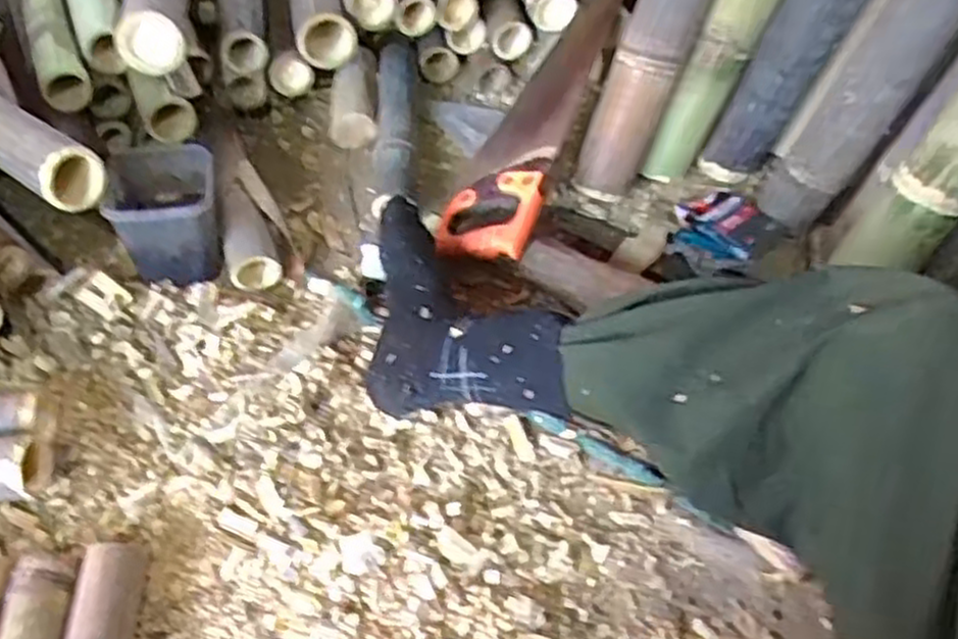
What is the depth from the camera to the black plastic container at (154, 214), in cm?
90.9
